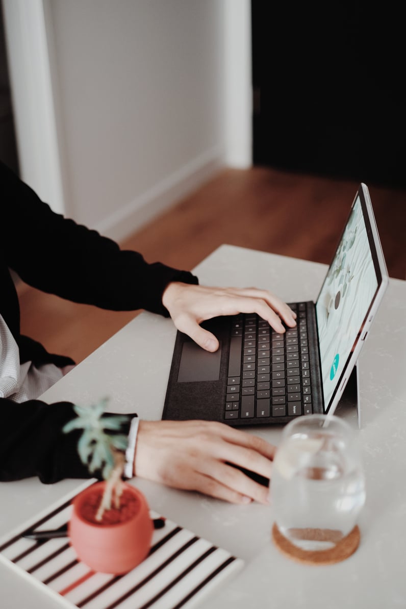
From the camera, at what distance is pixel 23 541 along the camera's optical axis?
649 millimetres

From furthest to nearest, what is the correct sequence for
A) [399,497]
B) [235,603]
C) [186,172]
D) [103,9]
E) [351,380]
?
[186,172], [103,9], [351,380], [399,497], [235,603]

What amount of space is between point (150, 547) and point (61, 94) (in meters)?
2.19

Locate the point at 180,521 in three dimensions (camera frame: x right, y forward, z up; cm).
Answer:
(-2, 70, -23)

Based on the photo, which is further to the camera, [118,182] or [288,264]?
[118,182]

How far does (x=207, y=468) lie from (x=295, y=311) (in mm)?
395

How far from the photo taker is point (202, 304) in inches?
40.8

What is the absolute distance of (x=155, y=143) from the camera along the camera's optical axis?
10.4ft

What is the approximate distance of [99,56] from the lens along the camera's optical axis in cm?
265

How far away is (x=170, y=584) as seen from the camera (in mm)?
601

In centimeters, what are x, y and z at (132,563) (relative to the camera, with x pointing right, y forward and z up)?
(-6, 61, -23)

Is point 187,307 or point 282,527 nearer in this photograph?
point 282,527

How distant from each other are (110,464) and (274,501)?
16cm

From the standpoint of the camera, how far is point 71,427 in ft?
1.89

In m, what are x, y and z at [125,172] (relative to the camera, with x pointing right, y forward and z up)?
(-0.35, 3.01, 0.59)

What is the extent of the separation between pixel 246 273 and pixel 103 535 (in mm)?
714

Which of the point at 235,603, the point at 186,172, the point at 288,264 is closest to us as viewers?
the point at 235,603

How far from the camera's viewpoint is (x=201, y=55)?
3.35 meters

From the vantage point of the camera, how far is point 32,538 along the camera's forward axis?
650mm

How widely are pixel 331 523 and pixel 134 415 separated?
273 millimetres

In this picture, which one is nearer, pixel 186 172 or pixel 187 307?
pixel 187 307

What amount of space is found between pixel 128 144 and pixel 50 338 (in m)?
1.06

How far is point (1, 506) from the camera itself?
726mm
